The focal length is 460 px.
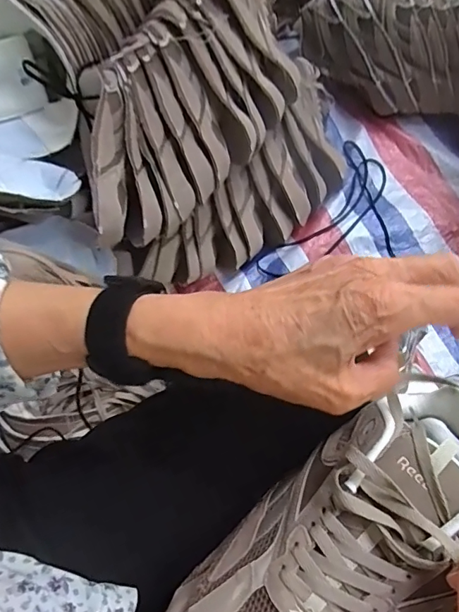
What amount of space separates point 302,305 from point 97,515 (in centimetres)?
26.1

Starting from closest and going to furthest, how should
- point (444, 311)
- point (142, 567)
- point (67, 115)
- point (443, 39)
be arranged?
1. point (444, 311)
2. point (142, 567)
3. point (67, 115)
4. point (443, 39)

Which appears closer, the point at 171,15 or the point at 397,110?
the point at 171,15

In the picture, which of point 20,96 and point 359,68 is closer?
point 20,96

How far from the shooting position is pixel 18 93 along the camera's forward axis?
0.794 meters

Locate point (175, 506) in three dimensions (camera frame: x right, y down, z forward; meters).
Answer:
(-0.045, 0.171, 0.370)

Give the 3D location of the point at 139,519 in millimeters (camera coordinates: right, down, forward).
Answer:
(-74, 178, 364)

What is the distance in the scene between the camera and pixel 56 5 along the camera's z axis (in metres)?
0.762

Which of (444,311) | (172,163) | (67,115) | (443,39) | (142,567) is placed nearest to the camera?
(444,311)

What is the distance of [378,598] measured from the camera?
9.04 inches

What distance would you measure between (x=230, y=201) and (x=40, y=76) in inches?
12.08

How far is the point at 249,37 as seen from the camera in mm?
772

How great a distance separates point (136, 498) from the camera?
370 mm

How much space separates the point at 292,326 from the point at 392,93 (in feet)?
2.997

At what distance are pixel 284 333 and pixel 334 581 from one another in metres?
0.151

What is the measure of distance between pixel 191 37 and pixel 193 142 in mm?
145

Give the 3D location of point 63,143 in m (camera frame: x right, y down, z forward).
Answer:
(-0.243, -0.231, 0.798)

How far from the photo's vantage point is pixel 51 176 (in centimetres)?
71.4

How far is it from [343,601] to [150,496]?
0.633 ft

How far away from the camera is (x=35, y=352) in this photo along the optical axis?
0.835ft

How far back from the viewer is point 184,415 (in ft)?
1.264

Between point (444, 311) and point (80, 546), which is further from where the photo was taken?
point (80, 546)

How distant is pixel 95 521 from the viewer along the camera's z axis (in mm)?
361
